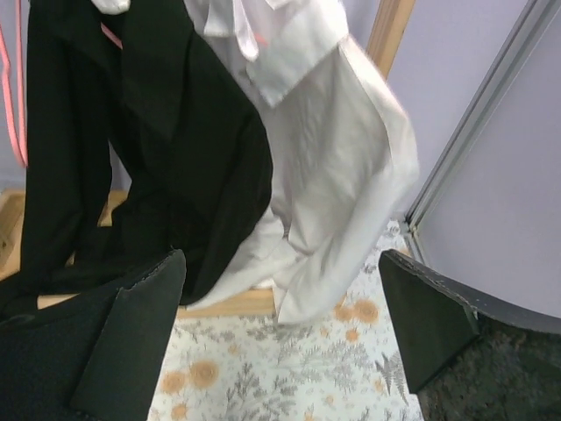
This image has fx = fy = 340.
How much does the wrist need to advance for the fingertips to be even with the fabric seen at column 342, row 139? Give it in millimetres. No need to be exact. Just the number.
205
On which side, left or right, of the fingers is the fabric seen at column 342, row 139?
right
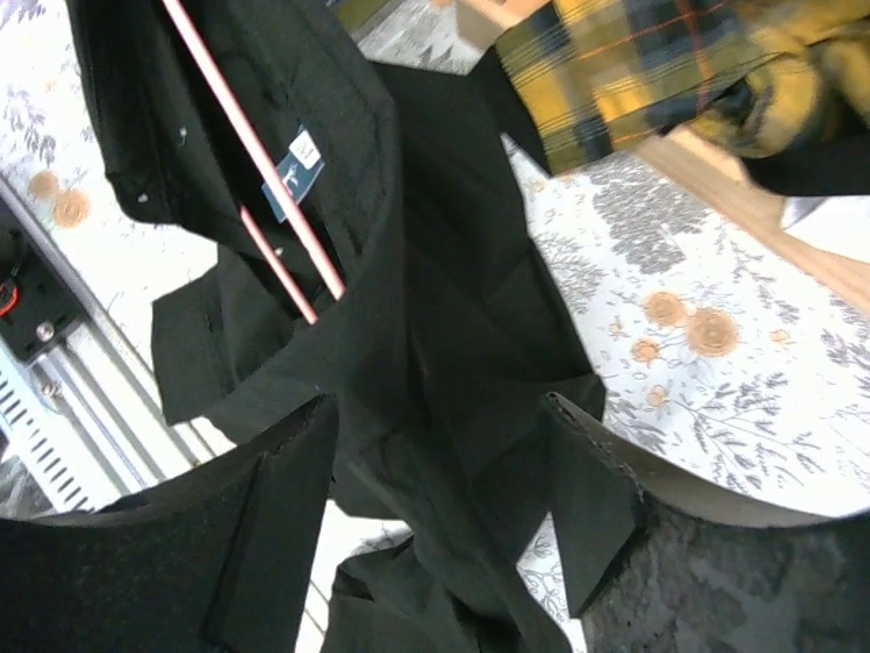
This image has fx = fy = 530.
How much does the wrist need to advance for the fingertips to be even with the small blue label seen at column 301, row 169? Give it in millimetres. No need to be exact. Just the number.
76
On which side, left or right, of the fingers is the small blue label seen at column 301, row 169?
left
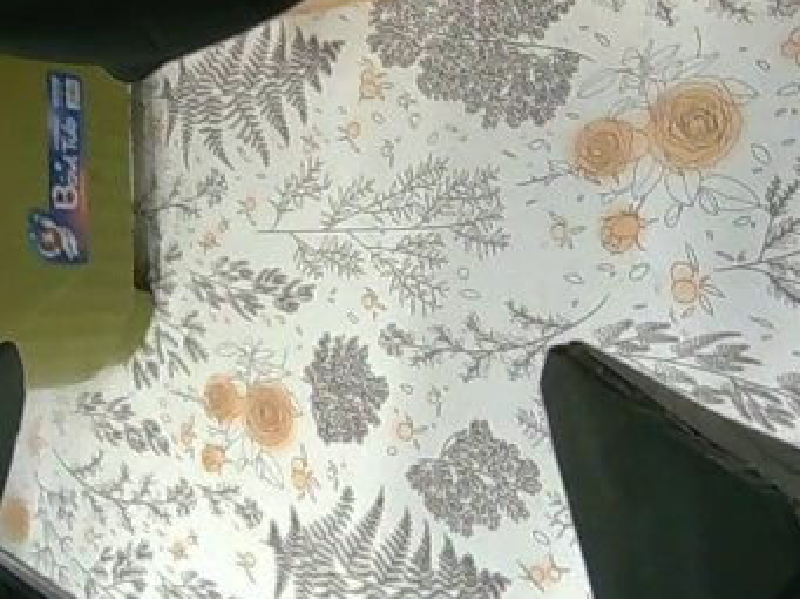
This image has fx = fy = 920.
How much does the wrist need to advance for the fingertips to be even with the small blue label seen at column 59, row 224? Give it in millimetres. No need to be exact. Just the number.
274
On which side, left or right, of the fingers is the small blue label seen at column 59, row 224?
left
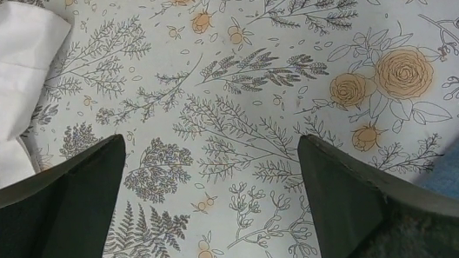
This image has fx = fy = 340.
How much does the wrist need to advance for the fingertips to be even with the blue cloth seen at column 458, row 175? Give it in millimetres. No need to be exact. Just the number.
21
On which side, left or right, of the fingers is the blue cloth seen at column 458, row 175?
right
